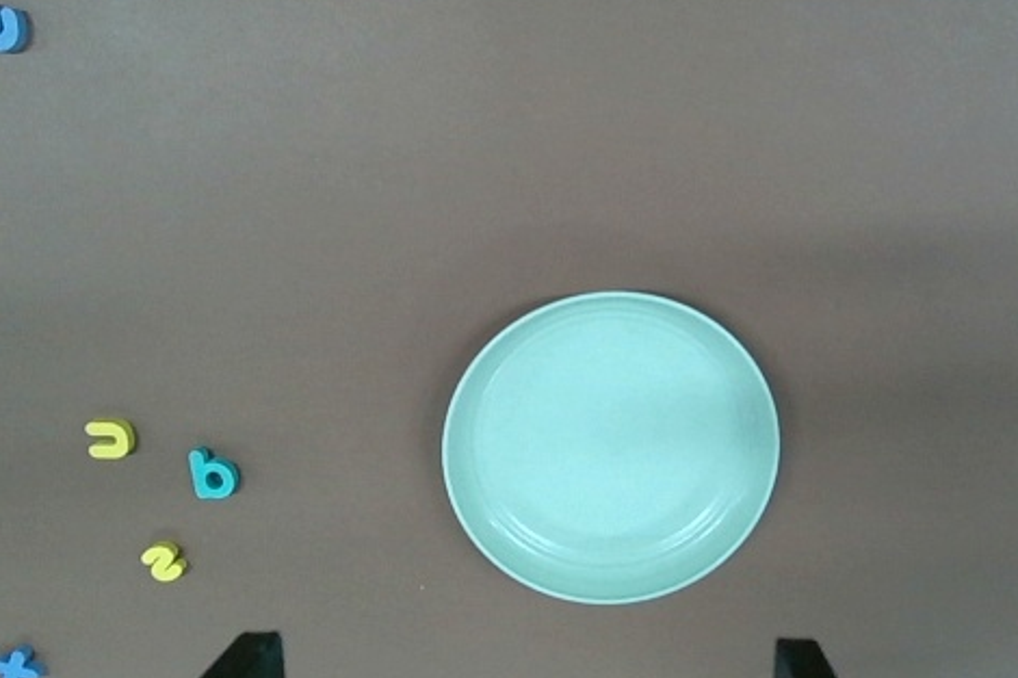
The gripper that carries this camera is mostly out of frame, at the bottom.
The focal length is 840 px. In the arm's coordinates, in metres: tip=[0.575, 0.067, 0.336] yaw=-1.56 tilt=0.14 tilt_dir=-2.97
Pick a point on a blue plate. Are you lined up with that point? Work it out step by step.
Blue plate: pixel (614, 429)
Spot straight below the gripper: (553, 313)
Offset right in the picture: about 0.035 m
Offset up in the picture: about -0.076 m
Picture right, in the arm's axes = (cos(yaw), sin(yaw)) = (cos(-1.56), sin(-1.56)) = (0.011, -1.000)
Picture up, in the arm's axes = (-sin(yaw), cos(yaw)) = (1.000, 0.011)
Move = offset right * picture right + offset up * picture up = 0.035 * (0.011, -1.000) + (-0.076) * (1.000, 0.011) = (-0.076, -0.036) m
Goal = tip + move = (0.575, 0.067) + (-0.076, -0.036) = (0.499, 0.031) m
Distance to move = sqrt((-0.076)^2 + (-0.036)^2) = 0.084 m
Lined up (within 0.02 m)? 0.084 >= 0.02, so no
